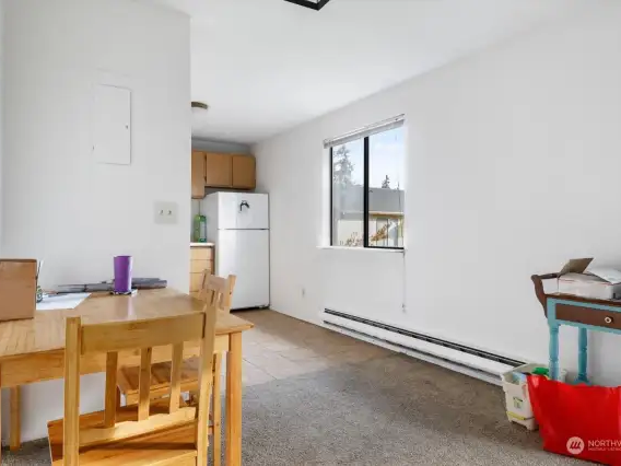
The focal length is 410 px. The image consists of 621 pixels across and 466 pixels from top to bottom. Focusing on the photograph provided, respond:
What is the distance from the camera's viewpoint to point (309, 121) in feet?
16.0

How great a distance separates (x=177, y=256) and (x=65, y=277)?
1.99ft

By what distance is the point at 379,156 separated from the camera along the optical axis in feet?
13.6

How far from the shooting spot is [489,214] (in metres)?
2.98

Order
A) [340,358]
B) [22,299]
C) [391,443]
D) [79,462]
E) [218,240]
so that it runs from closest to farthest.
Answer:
[79,462]
[22,299]
[391,443]
[340,358]
[218,240]

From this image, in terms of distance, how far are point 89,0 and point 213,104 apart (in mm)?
1987

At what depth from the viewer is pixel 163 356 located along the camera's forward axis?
145 cm

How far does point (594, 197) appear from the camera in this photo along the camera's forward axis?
7.97 feet

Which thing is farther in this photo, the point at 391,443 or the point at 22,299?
the point at 391,443

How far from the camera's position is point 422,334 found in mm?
3476

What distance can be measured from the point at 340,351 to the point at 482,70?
2566 millimetres

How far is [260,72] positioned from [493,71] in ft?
5.87

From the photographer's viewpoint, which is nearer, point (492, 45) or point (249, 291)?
point (492, 45)

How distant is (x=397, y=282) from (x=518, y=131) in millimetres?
1599

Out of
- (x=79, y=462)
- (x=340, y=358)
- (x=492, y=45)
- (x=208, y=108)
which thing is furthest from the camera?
(x=208, y=108)

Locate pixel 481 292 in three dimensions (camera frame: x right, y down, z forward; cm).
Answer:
(125, 44, 304)

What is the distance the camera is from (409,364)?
3.36 m

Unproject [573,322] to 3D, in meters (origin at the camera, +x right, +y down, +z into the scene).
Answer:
(1.38, 0.47, 2.19)

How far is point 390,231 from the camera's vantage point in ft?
13.3

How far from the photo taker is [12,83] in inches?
81.4

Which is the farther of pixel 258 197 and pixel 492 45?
pixel 258 197

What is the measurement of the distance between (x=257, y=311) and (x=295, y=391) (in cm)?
291

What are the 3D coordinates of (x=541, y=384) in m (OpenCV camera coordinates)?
(1.18, 0.77, 2.11)
